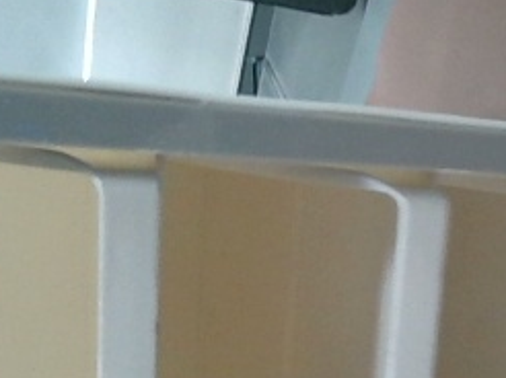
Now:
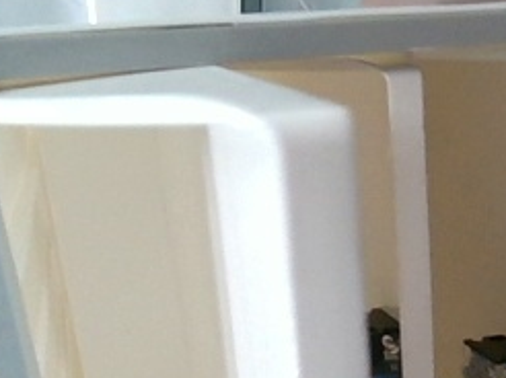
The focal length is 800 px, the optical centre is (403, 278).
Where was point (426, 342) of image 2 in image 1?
out of view
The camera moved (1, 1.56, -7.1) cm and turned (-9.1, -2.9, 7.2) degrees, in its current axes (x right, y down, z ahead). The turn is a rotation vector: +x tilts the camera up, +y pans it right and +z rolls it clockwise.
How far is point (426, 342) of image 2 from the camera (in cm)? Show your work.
Match in image 1: out of view, so can't triangulate
Depth: about 28.5 cm
